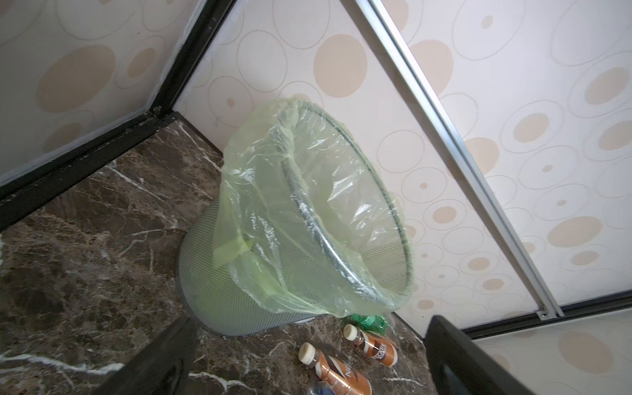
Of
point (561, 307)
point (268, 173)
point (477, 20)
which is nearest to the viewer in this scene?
point (268, 173)

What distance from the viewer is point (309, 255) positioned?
19.7 centimetres

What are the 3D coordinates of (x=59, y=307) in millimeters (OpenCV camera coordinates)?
(-283, 113, 247)

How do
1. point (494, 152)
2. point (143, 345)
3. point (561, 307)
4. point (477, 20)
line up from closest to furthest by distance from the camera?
point (143, 345), point (477, 20), point (494, 152), point (561, 307)

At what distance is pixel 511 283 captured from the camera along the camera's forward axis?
0.75 metres

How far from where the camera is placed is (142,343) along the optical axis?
28.7 cm

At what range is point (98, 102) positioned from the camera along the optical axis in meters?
0.35

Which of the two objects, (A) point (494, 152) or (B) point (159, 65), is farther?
(A) point (494, 152)

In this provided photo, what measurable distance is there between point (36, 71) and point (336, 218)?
0.39 meters

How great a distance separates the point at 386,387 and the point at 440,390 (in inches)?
26.81

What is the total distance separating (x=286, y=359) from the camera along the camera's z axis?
0.43 metres

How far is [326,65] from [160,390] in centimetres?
49.9

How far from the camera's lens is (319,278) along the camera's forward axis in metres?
0.21

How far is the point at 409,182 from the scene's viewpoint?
1.948ft

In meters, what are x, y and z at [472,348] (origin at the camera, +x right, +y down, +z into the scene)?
(0.050, 0.045, 0.076)

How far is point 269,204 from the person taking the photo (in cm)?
19.5

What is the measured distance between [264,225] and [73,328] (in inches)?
9.95

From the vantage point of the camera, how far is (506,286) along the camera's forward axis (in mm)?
758

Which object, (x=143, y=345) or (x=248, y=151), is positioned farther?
(x=143, y=345)

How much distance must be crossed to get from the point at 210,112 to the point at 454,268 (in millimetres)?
817

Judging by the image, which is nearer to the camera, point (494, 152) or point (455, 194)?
point (494, 152)

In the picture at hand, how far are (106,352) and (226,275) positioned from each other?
0.520 feet

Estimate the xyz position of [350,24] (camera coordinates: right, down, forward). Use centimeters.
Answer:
(6.1, -29.1, 42.1)
